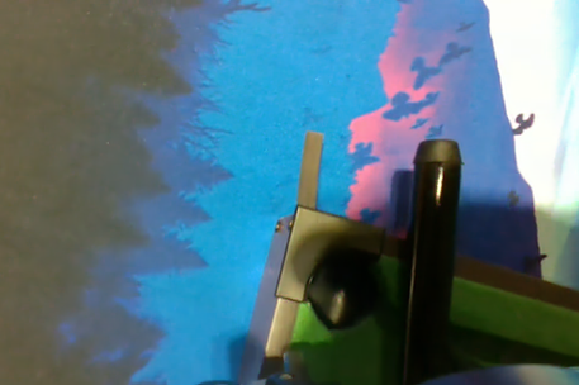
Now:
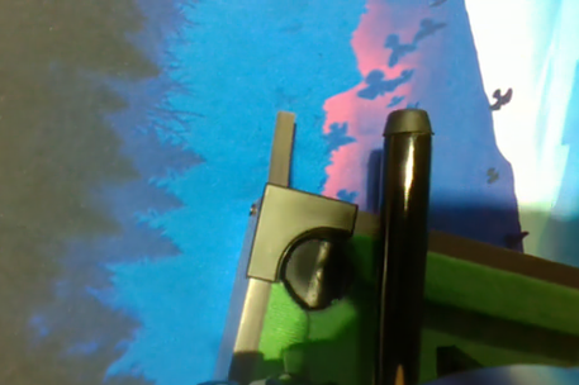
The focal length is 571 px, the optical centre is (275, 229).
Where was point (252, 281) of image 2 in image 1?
[280, 301]
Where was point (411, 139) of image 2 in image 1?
[441, 169]
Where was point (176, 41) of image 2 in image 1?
[209, 60]
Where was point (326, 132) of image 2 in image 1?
[351, 151]
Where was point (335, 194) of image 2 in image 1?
[358, 213]
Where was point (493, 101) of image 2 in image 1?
[515, 126]
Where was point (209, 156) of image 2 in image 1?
[237, 172]
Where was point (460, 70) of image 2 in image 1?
[484, 94]
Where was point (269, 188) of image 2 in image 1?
[299, 210]
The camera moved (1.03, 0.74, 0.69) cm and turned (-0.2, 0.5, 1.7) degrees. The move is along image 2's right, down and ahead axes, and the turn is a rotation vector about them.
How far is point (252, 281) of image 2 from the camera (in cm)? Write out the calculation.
In image 1: (280, 301)
Lens distortion: small
Corrected for the turn = (280, 301) rotated by (0.2, -0.5, -1.7) degrees = (277, 299)
Parallax in x = 277 - 252 = 25 px
Pixels from centre = 277 - 275 = 2 px
Depth = (focal length × move right - pixels from centre × move ahead) / parallax = (571 × 1.03 - 2 × 0.69) / 25 = (588.13 - 1.38) / 25 = 586.75 / 25 = 23.5 cm
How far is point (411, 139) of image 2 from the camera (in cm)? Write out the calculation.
In image 1: (441, 169)
Lens distortion: small
Corrected for the turn = (441, 169) rotated by (0.2, -0.5, -1.7) degrees = (434, 162)
Parallax in x = 434 - 411 = 23 px
Pixels from centre = 434 - 275 = 159 px
Depth = (focal length × move right - pixels from centre × move ahead) / parallax = (571 × 1.03 - 159 × 0.69) / 23 = (588.13 - 109.71) / 23 = 478.42 / 23 = 20.8 cm
